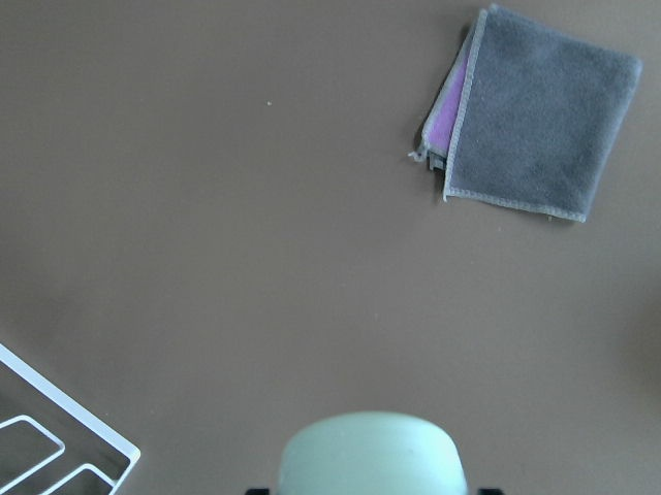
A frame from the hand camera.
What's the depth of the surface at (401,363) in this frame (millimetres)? about 365 mm
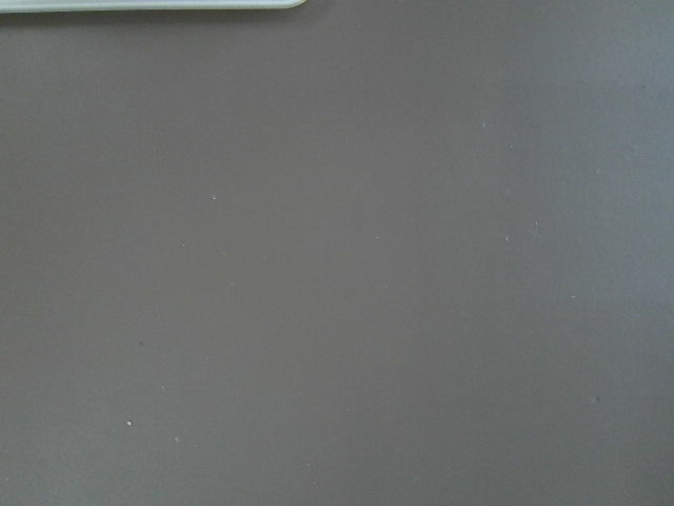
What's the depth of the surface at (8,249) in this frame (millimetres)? about 364 mm
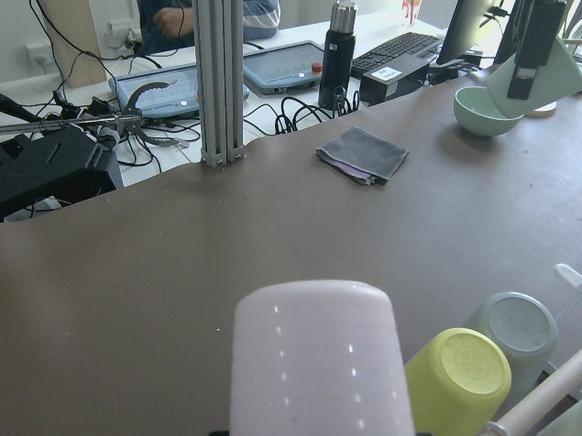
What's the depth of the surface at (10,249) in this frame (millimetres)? about 539 mm
